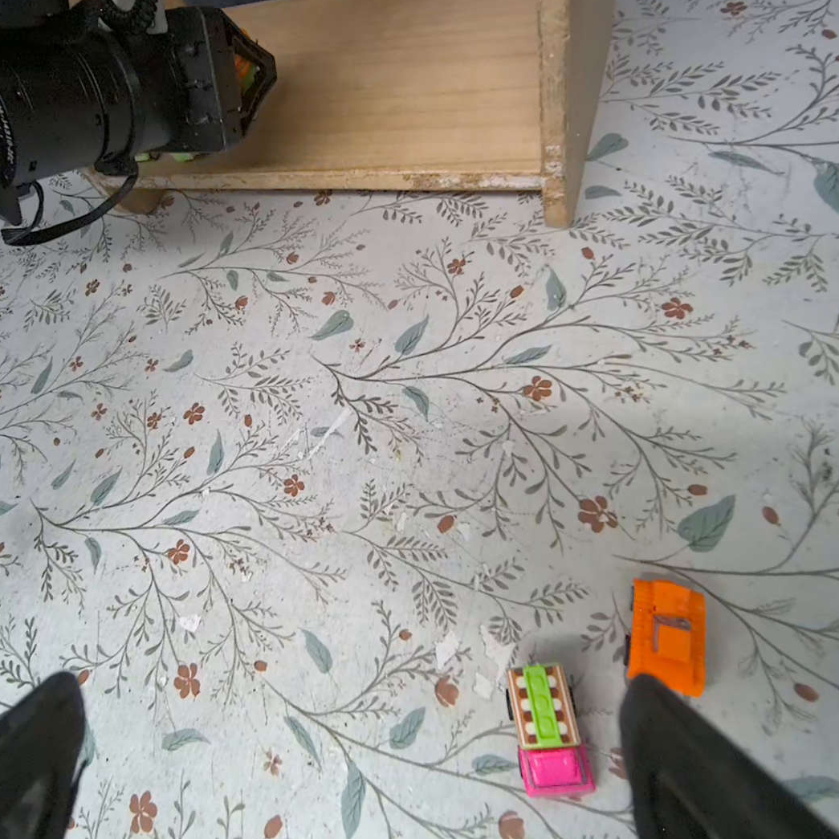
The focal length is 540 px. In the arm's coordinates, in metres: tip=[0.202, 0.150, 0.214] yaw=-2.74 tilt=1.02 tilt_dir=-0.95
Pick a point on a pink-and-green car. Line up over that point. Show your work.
Pink-and-green car: at (547, 730)
Where the gripper would land: (486, 712)
Offset right in the image ≈ 0.029 m
Offset up in the image ≈ -0.007 m
Image right, in the arm's axes = (cos(yaw), sin(yaw)) = (cos(-2.74), sin(-2.74)) = (-0.920, -0.391)
Image up, in the arm's axes = (-sin(yaw), cos(yaw)) = (0.391, -0.920)
Move = offset right · image right + offset up · image up = 0.029 · (-0.920, -0.391) + (-0.007) · (0.391, -0.920) = (-0.029, -0.005) m
Target = tip + move = (0.202, 0.150) + (-0.029, -0.005) = (0.173, 0.145) m
Distance to move = √((-0.029)² + (-0.005)²) = 0.029 m
Lined up before the move (within 0.02 m)? 0.029 ≥ 0.02, so no
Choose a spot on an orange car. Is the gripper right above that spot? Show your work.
Orange car: at (664, 633)
Where the gripper would land: (486, 712)
Offset right in the image ≈ 0.080 m
Offset up in the image ≈ 0.026 m
Image right, in the arm's axes = (cos(yaw), sin(yaw)) = (cos(-2.74), sin(-2.74)) = (-0.920, -0.391)
Image up, in the arm's axes = (-sin(yaw), cos(yaw)) = (0.391, -0.920)
Move = offset right · image right + offset up · image up = 0.080 · (-0.920, -0.391) + 0.026 · (0.391, -0.920) = (-0.063, -0.055) m
Target = tip + move = (0.202, 0.150) + (-0.063, -0.055) = (0.139, 0.095) m
Distance to move = √((-0.063)² + (-0.055)²) = 0.084 m
Lined up (within 0.02 m)? 0.084 ≥ 0.02, so no
